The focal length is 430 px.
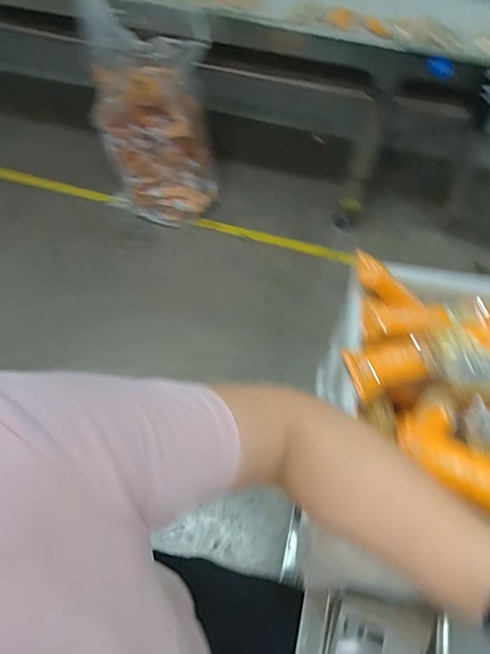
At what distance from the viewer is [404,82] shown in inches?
52.27

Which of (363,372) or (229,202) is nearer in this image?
(363,372)

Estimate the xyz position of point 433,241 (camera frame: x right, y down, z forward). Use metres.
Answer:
(0.736, -0.337, 1.645)

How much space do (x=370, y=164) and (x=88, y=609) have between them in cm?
155.8

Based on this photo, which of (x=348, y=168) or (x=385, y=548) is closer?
(x=385, y=548)

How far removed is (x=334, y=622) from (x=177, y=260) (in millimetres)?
1261

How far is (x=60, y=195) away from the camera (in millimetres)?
1723

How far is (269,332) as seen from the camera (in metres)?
1.466

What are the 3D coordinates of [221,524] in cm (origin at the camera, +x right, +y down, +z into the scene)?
(-5.9, 50.0, 109.2)

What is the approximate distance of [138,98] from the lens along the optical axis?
1.359 meters

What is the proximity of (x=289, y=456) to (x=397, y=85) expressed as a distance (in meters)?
1.401

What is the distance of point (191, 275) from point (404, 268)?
3.707 feet

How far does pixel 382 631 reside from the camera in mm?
501

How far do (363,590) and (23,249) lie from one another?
1395mm

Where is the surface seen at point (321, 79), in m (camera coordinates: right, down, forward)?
(0.244, -0.792, 1.335)

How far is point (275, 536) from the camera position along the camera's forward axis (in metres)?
1.104

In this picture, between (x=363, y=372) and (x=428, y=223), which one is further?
(x=428, y=223)

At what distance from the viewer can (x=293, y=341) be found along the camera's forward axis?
1.380 metres

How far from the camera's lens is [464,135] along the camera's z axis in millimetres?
1520

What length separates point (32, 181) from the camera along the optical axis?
5.642 feet

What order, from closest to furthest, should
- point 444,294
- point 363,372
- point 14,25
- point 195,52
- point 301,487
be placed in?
point 301,487, point 363,372, point 444,294, point 195,52, point 14,25

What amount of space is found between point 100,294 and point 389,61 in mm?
1194

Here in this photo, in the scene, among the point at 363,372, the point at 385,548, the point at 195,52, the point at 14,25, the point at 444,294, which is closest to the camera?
the point at 385,548
